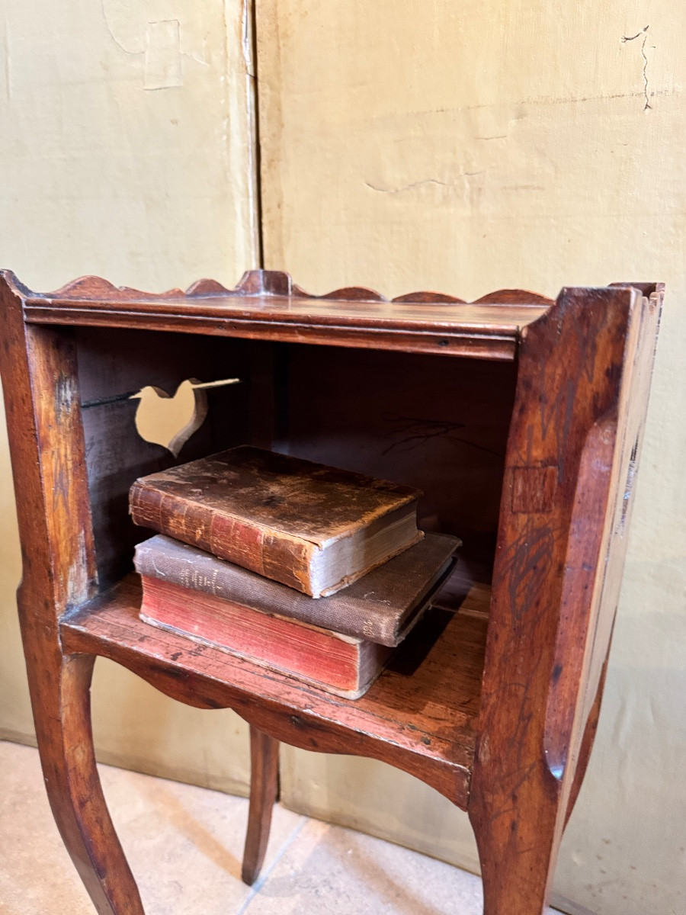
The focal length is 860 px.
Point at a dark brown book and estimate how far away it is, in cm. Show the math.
Pixel: (334, 613)
Endpoints: (142, 577), (434, 594)
Apparent size = √((434 − 142)² + (594 − 577)²) = 292 px
True size ≈ 19.3 cm
Distance = focal length × true size / apparent size = 860 × 19.3 / 292 = 56.8 cm
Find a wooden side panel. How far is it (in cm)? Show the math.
Pixel: (600, 544)
Endpoints: (556, 770), (648, 291)
Apparent size = √((648 − 556)² + (770 − 291)²) = 488 px
True size ≈ 26.2 cm
Distance = focal length × true size / apparent size = 860 × 26.2 / 488 = 46.2 cm
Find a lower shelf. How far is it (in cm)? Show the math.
Pixel: (309, 714)
Endpoints: (60, 634), (474, 714)
Apparent size = √((474 − 60)² + (714 − 634)²) = 422 px
True size ≈ 27.4 cm
Distance = focal length × true size / apparent size = 860 × 27.4 / 422 = 55.8 cm
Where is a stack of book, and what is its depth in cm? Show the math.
Pixel: (286, 562)
Endpoints: (133, 518), (431, 598)
Apparent size = √((431 − 133)² + (598 − 518)²) = 309 px
True size ≈ 20.8 cm
Distance = focal length × true size / apparent size = 860 × 20.8 / 309 = 57.9 cm
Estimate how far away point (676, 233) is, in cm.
72.2
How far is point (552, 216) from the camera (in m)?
0.76
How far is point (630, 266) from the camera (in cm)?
74.3
